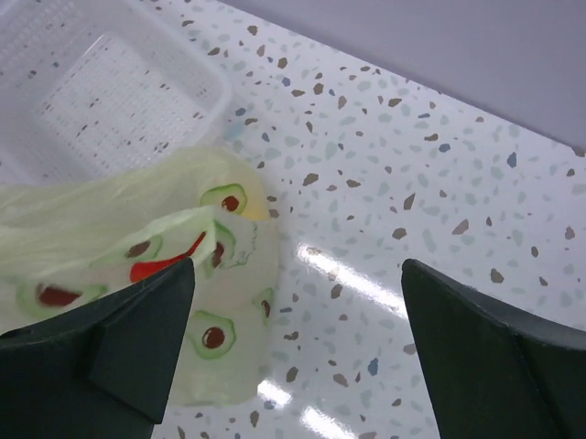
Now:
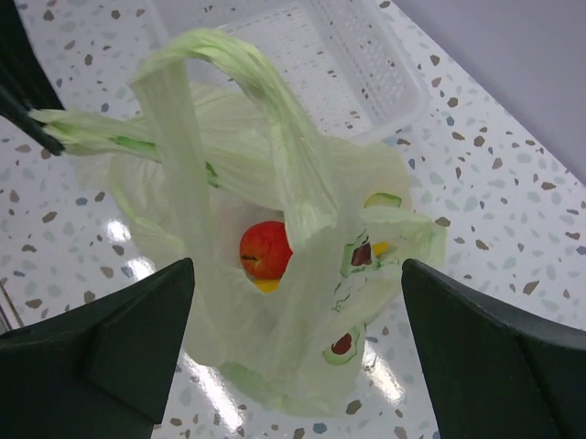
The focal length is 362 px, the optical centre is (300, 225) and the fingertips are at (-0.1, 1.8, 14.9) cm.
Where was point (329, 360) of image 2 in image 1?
[205, 356]
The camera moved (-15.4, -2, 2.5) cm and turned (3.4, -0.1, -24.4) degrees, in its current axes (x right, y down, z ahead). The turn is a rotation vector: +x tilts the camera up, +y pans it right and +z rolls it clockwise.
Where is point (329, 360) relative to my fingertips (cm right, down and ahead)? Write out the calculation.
Match in image 1: (205, 356)
Lens distortion: small
Corrected for the turn = (205, 356) rotated by (-3.4, 0.1, 24.4) degrees = (153, 328)
Parallax in x = 153 − 329 = -176 px
Pixels from centre = 153 − 300 = -147 px
Depth = (focal length × move right − pixels from centre × move ahead) ÷ parallax = (362 × (-15.4) − (-147) × 2.5) ÷ (-176) = (-5574.8 − (-367.5)) ÷ (-176) = -5207.3 ÷ (-176) = 29.6 cm
Right of the camera = (x − centre x) × depth ÷ focal length = (329 − 300) × 29.6 ÷ 362 = 2.4 cm
Down from the camera = (y − centre y) × depth ÷ focal length = (360 − 225) × 29.6 ÷ 362 = 11.0 cm
Offset = (right, down, depth) − fingertips = (2.4, 11.0, 29.6) − (-0.1, 1.8, 14.9) = (2.5, 9.2, 14.7) cm
Would closing now pinch that exact spot? no
